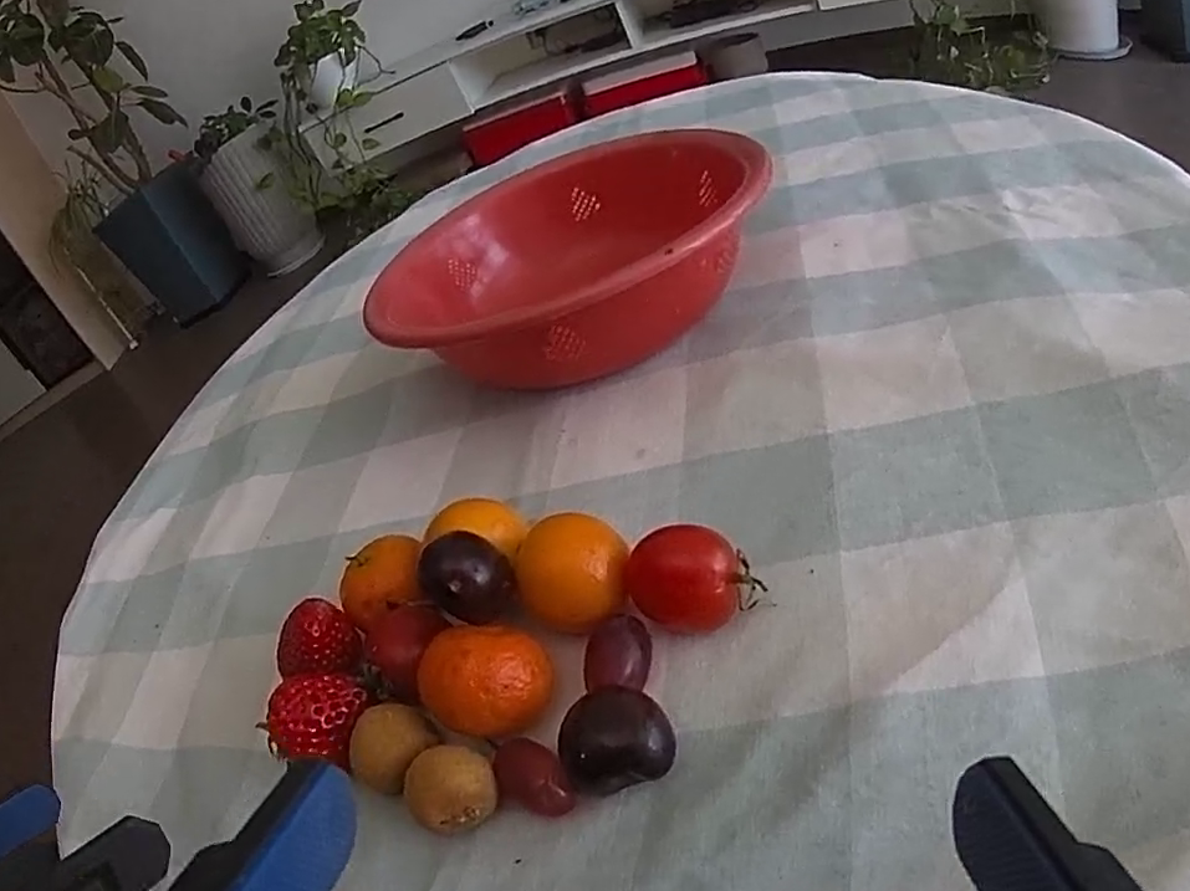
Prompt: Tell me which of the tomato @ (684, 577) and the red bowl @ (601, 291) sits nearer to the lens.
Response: the tomato

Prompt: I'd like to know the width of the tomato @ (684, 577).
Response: 32 millimetres

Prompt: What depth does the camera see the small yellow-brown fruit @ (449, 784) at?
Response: 196 millimetres

